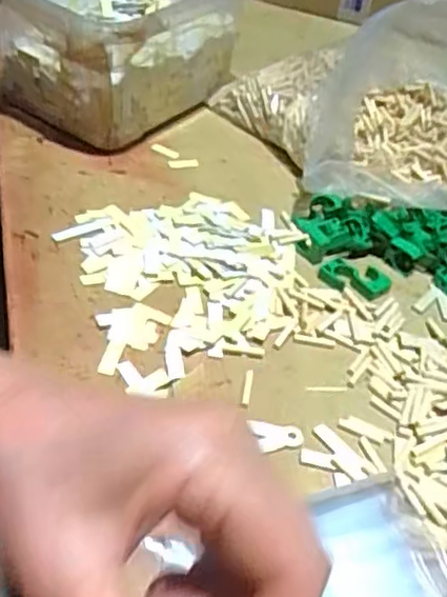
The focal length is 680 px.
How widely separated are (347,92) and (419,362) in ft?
0.811

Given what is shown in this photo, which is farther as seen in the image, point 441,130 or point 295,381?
point 441,130

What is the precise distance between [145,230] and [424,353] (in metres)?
0.230

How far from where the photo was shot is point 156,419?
0.193m

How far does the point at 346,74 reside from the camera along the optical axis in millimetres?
560

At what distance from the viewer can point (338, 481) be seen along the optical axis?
0.395 m

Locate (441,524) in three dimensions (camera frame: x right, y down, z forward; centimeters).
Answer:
(12.3, 12.8, 38.0)

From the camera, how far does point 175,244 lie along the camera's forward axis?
20.62 inches

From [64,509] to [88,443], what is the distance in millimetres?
18

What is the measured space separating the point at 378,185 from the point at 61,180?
0.880ft

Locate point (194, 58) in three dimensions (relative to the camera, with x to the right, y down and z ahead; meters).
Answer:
(-0.028, -0.232, 0.659)

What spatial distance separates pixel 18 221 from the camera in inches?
21.28

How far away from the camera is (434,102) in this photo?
691 millimetres

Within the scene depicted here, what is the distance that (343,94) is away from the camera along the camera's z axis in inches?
22.60

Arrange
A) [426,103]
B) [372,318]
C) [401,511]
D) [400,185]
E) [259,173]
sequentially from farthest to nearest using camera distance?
[426,103] > [259,173] > [400,185] > [372,318] > [401,511]

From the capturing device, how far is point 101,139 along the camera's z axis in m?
0.617

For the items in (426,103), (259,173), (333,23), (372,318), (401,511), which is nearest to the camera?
(401,511)

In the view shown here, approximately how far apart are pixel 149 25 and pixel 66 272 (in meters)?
0.213

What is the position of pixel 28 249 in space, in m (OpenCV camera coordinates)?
(-0.148, -0.038, 0.516)

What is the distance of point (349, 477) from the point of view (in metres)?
0.398

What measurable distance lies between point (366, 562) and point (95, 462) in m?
0.227

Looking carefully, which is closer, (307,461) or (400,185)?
(307,461)

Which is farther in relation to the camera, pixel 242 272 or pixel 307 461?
pixel 242 272
